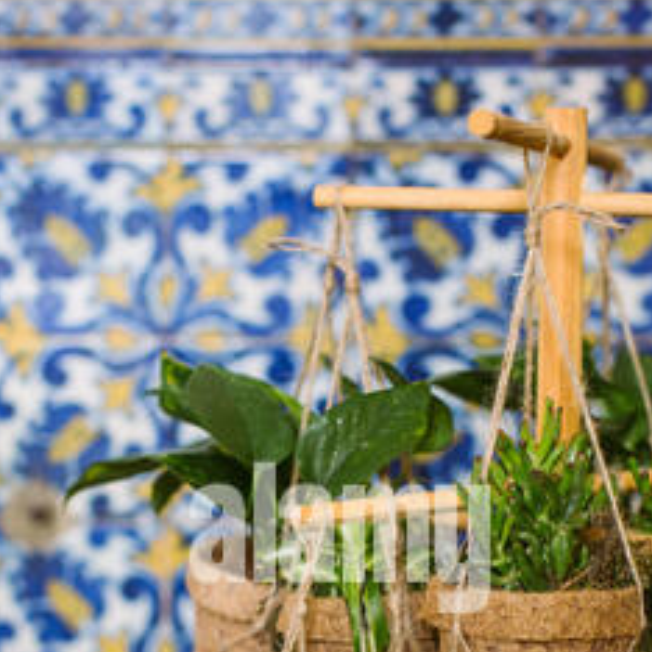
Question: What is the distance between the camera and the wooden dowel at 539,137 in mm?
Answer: roughly 1163 mm

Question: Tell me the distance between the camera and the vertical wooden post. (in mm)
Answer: roughly 1214 mm

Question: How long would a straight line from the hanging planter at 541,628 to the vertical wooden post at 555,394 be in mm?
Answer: roughly 186 mm

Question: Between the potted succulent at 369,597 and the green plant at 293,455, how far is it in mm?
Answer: roughly 125 mm

